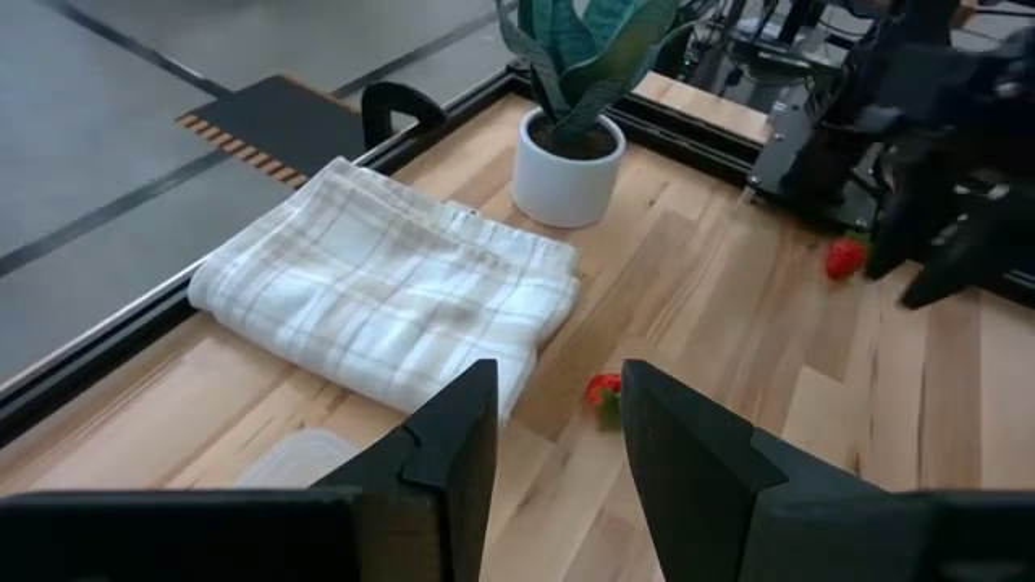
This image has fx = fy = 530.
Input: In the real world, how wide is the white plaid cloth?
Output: 9.4 inches
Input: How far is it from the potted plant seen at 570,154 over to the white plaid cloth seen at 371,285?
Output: 8.2 inches
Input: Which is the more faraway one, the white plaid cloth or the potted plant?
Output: the potted plant
